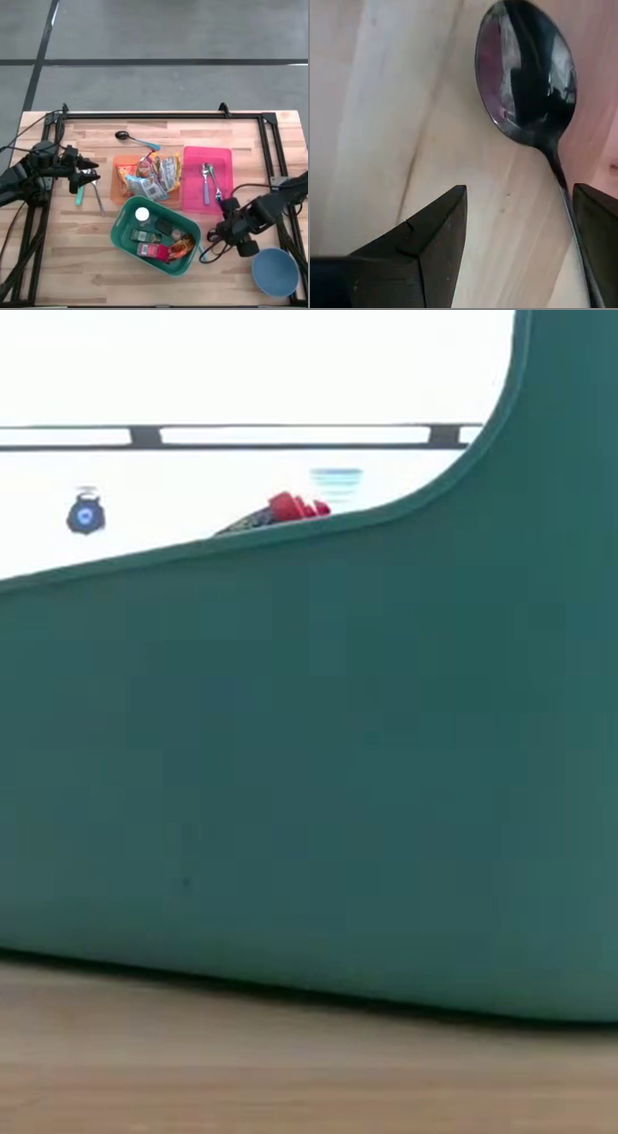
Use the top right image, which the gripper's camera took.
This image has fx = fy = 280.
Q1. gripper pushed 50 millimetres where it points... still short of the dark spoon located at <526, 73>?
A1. Nope.

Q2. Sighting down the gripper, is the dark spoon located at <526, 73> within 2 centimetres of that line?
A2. Nope.

